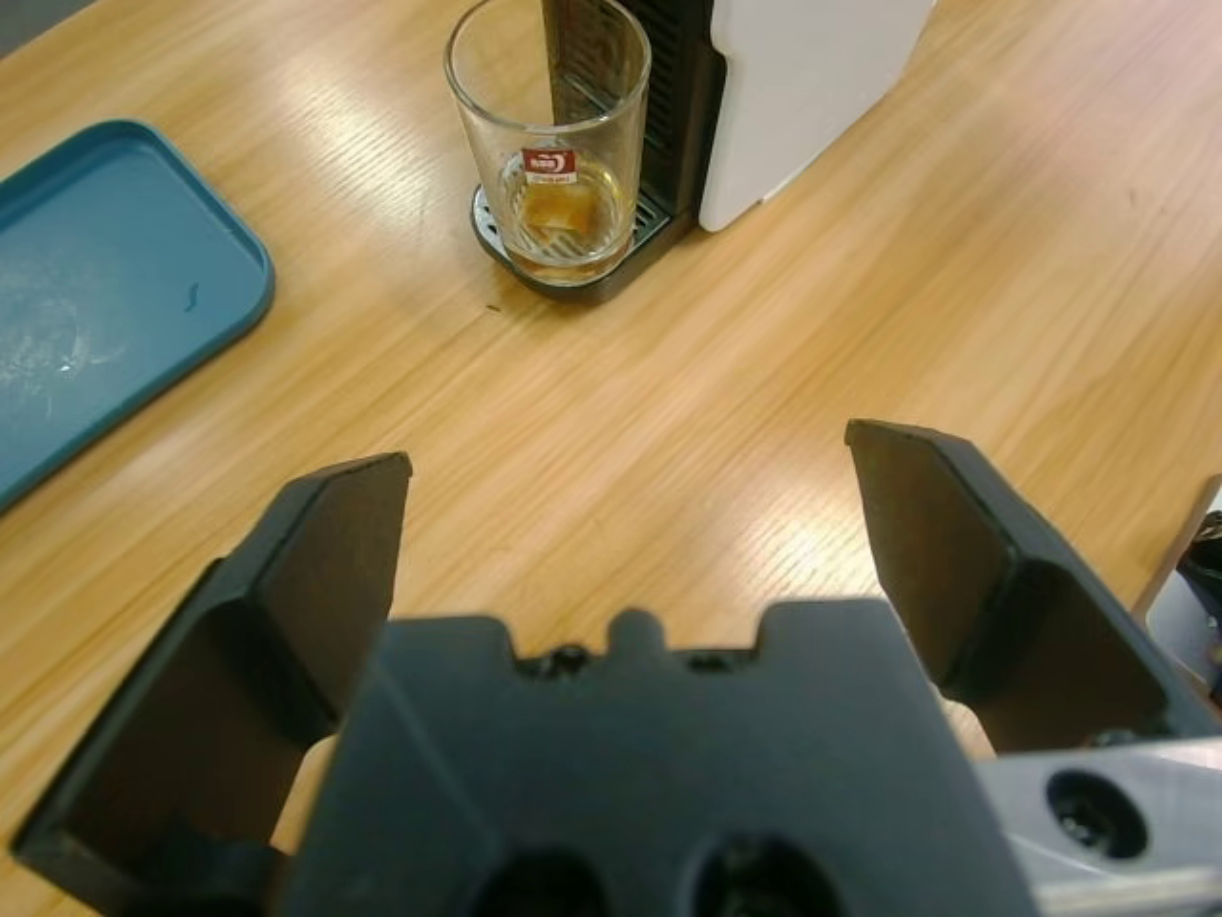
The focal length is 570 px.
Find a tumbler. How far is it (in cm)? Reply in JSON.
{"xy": [552, 144], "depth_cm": 19.6}
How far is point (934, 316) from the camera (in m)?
0.301
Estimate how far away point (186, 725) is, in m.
0.065
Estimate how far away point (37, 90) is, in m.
0.325
